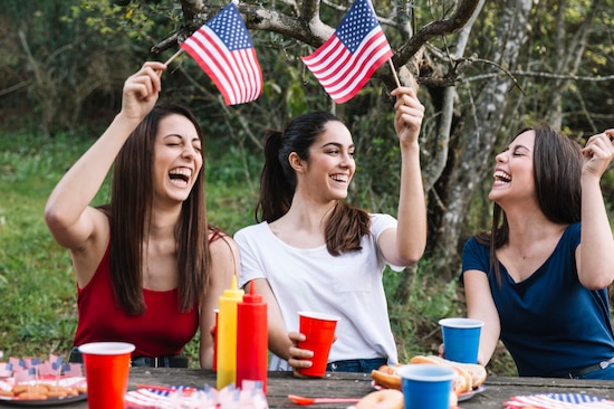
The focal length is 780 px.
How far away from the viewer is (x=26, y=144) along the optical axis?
11.2m

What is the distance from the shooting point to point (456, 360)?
2251mm

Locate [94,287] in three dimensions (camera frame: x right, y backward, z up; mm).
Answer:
(-713, -2619, -279)

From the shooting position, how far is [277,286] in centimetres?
287

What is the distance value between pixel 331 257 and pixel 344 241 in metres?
0.08

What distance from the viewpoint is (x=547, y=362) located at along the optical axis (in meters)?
2.83

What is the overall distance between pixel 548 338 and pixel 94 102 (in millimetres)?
10627

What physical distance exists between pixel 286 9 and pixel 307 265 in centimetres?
273

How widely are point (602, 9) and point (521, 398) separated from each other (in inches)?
226

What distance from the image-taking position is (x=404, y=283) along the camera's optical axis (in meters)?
5.12

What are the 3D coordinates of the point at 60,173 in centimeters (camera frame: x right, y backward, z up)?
(-308, -979, 38)

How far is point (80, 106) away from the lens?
12.0 meters

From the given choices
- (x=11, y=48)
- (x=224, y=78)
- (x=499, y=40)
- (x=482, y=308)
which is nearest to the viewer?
(x=224, y=78)

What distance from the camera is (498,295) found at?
290cm

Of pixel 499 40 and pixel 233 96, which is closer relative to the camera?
pixel 233 96

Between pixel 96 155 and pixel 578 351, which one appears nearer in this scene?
pixel 96 155

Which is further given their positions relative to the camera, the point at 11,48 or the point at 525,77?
the point at 11,48

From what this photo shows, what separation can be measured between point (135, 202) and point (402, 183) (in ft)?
3.00

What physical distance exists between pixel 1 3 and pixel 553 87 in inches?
335

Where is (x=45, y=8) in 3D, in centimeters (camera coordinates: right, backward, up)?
(-381, -1141, 285)

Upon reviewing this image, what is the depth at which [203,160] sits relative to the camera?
285 centimetres

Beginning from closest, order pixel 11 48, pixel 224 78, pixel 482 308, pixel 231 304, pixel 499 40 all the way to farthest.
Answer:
pixel 231 304 → pixel 224 78 → pixel 482 308 → pixel 499 40 → pixel 11 48

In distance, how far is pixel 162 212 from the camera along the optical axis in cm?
278
